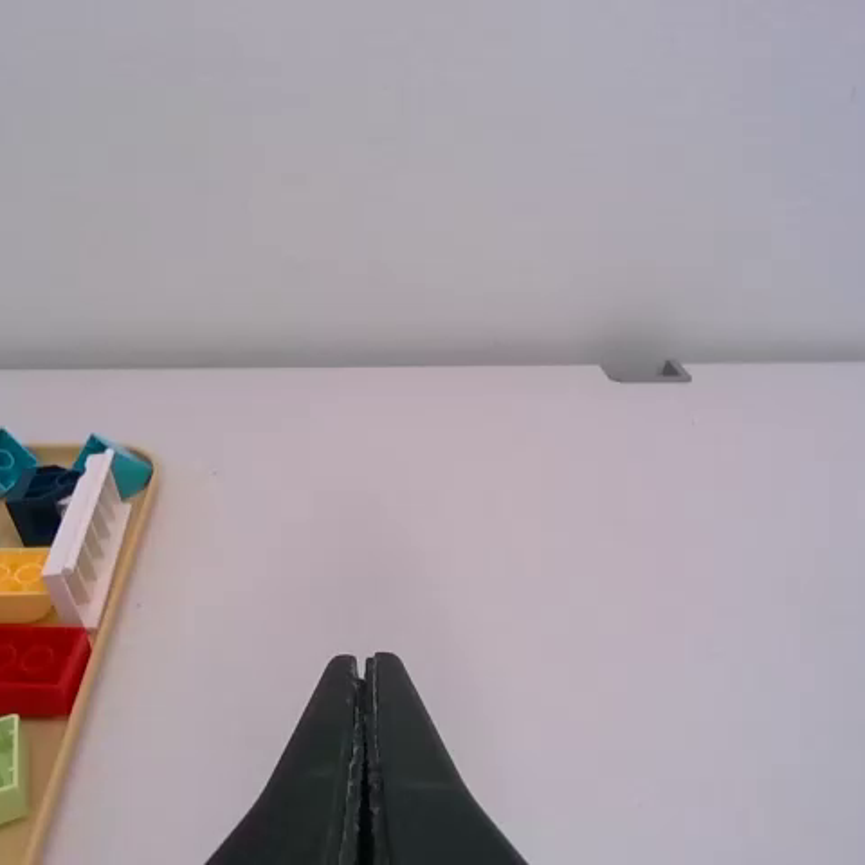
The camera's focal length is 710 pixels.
Question: Counting everything to the gripper's right as seen by the camera, is the red block seen at column 0, row 669 one of the things counted?
Answer: no

Question: Taking the red block seen at column 0, row 669 as zero, is the gripper's sideways error toward the camera's left or right?
Answer: right

